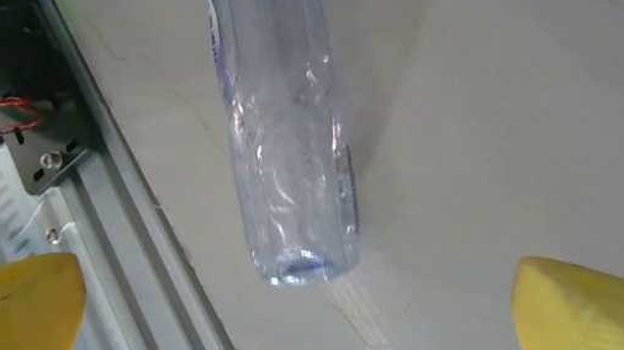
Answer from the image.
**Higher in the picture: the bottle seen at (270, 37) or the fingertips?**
the bottle seen at (270, 37)

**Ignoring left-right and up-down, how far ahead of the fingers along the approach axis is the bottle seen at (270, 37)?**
approximately 145 mm

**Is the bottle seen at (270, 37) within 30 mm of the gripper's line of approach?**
yep

